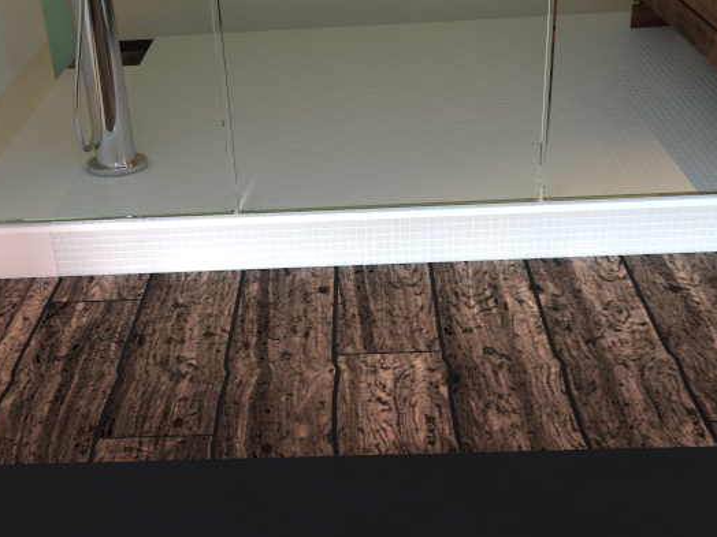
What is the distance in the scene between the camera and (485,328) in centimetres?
247

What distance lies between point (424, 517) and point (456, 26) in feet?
7.02

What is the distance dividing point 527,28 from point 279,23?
0.51m

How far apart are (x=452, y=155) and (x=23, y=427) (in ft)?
3.66

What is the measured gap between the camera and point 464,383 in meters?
2.27

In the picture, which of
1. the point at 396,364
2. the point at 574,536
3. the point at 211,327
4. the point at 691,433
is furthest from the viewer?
the point at 211,327

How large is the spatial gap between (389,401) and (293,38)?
833mm

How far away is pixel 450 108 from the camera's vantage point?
2.66 m

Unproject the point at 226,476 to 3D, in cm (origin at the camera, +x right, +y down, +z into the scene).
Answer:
(-6, 10, 57)

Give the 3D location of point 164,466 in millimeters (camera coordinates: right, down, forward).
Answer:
(-95, 97, 583)

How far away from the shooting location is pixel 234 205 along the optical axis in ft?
9.26

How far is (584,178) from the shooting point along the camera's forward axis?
274 centimetres

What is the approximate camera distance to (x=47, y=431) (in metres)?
2.14

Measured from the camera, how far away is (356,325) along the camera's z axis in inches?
98.6

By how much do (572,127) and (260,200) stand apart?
69 cm

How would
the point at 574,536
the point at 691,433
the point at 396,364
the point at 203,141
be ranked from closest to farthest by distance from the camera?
the point at 574,536 < the point at 691,433 < the point at 396,364 < the point at 203,141

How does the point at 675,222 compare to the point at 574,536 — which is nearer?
the point at 574,536

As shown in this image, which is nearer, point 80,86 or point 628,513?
point 628,513

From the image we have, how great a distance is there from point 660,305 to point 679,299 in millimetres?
50

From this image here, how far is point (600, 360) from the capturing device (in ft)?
7.66

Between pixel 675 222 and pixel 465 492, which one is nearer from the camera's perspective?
pixel 465 492

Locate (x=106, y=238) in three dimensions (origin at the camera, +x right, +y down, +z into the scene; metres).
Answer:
(-0.58, -0.07, 2.75)

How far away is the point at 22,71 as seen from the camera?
2602mm
